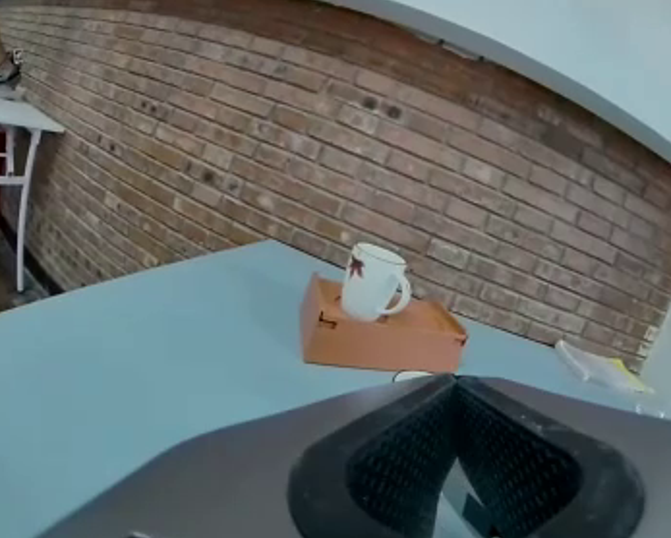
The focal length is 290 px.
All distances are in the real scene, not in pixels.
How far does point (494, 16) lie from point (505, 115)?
0.249 m

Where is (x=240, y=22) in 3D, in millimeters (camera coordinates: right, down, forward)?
(-353, -732, 764)

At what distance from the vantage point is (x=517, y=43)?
43.8cm

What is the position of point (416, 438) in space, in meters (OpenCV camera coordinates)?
(0.022, 0.053, 0.083)

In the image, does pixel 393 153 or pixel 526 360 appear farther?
pixel 393 153

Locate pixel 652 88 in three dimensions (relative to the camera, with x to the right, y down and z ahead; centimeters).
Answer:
(71.3, -43.8, 33.5)

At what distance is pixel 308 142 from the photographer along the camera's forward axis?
76.3 centimetres

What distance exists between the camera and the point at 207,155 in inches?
34.14

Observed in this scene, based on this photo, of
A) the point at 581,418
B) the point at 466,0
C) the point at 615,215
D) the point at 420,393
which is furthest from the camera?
the point at 615,215

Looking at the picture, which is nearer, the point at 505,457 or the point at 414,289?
the point at 505,457

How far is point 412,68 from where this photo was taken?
0.640 metres

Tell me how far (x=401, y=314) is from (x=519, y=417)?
0.378 metres

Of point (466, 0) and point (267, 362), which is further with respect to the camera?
point (466, 0)

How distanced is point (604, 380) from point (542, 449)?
74.3 centimetres

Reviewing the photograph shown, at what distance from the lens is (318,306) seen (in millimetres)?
389

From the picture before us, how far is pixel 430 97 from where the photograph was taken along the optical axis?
2.107 ft

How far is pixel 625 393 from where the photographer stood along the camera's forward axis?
450 millimetres

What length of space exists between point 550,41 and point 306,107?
2.091 ft

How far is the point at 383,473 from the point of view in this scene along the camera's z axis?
73 millimetres

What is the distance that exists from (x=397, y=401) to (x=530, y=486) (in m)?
0.048

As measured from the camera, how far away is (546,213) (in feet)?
1.985

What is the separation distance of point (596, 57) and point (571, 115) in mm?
176

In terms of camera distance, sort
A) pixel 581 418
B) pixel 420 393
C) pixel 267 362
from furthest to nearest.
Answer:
pixel 267 362 > pixel 420 393 > pixel 581 418
